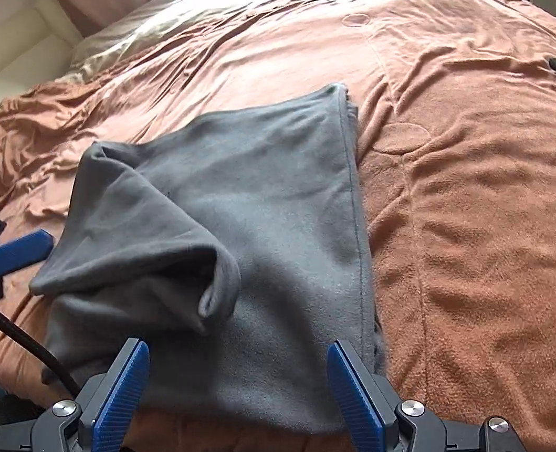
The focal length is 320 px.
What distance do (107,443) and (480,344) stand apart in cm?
16.9

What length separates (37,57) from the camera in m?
1.155

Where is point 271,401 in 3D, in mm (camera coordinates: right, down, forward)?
(-2, 85, 145)

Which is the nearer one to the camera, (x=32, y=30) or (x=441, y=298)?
(x=441, y=298)

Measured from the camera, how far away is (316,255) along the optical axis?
186 millimetres

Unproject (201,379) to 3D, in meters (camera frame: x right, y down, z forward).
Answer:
(-0.041, 0.084, 0.163)

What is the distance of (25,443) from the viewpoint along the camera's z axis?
0.165 ft

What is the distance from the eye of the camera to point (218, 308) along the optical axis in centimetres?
15.1

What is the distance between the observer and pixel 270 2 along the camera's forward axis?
29.08 inches

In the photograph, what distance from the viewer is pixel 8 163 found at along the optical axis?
26.58 inches

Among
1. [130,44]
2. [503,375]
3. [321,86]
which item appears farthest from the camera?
[130,44]

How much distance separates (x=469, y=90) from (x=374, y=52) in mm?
164

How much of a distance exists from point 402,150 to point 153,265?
0.202m

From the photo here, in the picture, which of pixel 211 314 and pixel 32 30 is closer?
pixel 211 314

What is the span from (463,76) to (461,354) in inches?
11.54

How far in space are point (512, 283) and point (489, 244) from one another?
3.0 cm

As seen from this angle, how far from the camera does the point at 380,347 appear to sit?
153 mm

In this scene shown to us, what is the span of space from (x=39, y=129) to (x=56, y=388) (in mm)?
788

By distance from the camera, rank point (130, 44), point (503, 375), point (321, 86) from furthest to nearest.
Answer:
point (130, 44) → point (321, 86) → point (503, 375)

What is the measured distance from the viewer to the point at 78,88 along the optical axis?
84.8 cm

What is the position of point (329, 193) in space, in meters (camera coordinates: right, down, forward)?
(0.034, -0.021, 0.215)

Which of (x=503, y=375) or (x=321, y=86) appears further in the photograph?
(x=321, y=86)

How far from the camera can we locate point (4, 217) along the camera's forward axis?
59.1 centimetres
